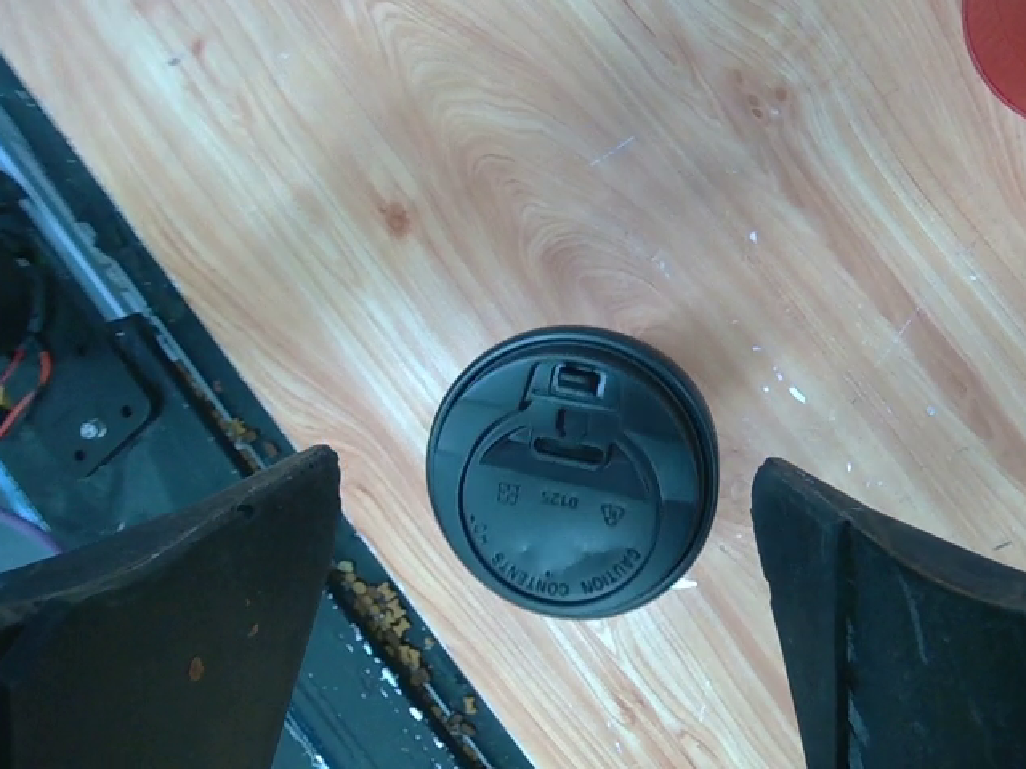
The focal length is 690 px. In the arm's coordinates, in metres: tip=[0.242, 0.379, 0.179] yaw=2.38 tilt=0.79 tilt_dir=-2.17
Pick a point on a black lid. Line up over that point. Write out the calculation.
Black lid: pixel (571, 444)
Spot straight below the gripper: (576, 429)
Offset right in the image ≈ -0.002 m
Offset up in the image ≈ -0.004 m
Image right, in the arm's axes = (cos(yaw), sin(yaw)) = (cos(2.38), sin(2.38)) = (-0.724, 0.690)
Image up, in the arm's axes = (-sin(yaw), cos(yaw)) = (-0.690, -0.724)
Move = offset right × image right + offset up × image up = -0.002 × (-0.724, 0.690) + (-0.004) × (-0.690, -0.724) = (0.004, 0.002) m
New position = tip + move = (0.242, 0.379) + (0.004, 0.002) = (0.246, 0.381) m
Length of the move = √(0.004² + 0.002²) = 0.004 m
Lined up already (within 0.02 m)? 0.004 < 0.02, so yes
